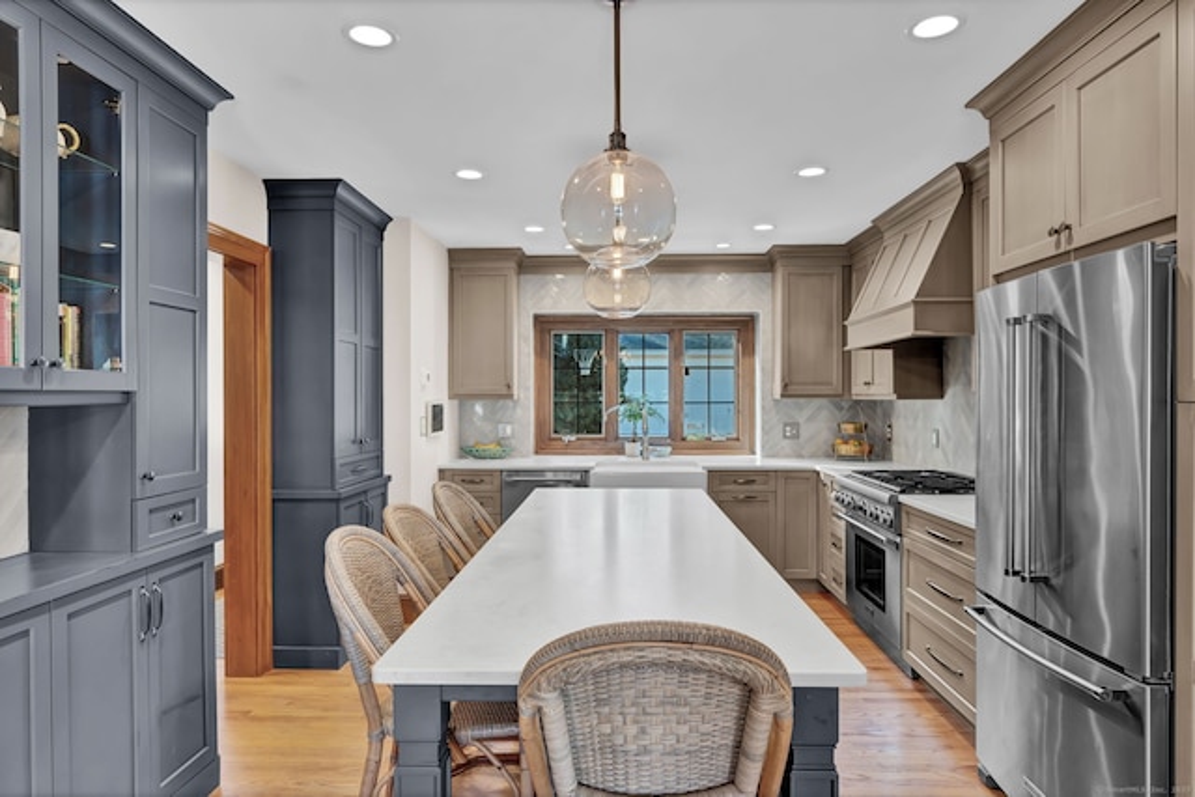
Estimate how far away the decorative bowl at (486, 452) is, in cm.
551.0
